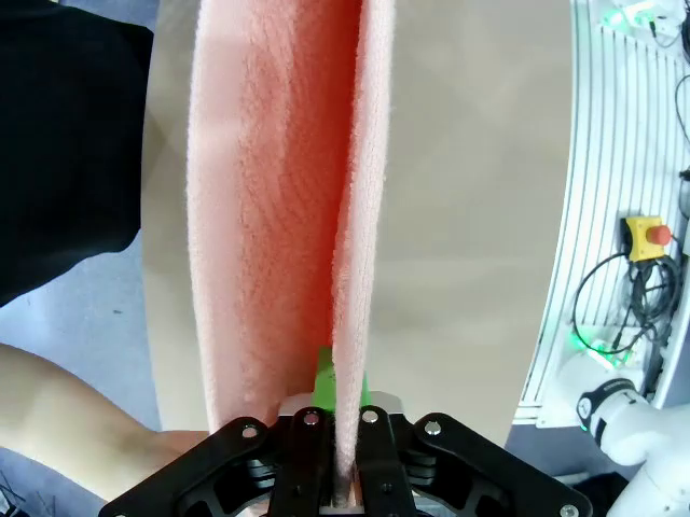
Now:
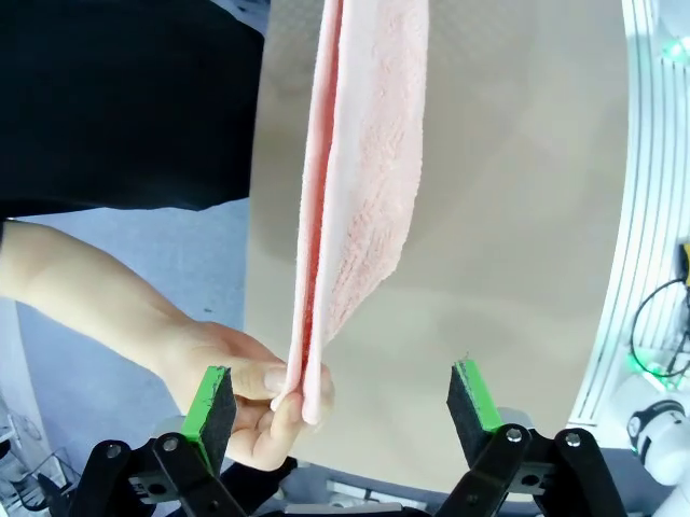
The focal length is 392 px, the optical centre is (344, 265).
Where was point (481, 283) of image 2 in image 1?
[413, 276]
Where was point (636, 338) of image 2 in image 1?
[578, 316]
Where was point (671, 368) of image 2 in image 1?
[616, 344]
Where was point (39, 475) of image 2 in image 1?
out of view
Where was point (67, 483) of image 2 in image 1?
[12, 505]
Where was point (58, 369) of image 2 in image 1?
out of view
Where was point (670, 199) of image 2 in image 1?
[609, 172]
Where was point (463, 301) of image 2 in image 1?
[393, 296]
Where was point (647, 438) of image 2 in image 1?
[601, 420]
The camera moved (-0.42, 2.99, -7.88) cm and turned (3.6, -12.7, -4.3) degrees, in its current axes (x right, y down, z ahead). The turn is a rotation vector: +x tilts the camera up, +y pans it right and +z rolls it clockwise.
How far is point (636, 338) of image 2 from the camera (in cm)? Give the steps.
Match in image 1: (578, 316)
Lens distortion: too large to triangulate
Depth by eye ≈ 62.1 cm
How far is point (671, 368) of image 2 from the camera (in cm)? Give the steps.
Match in image 1: (616, 344)
Lens distortion: too large to triangulate
Depth by eye ≈ 57.5 cm
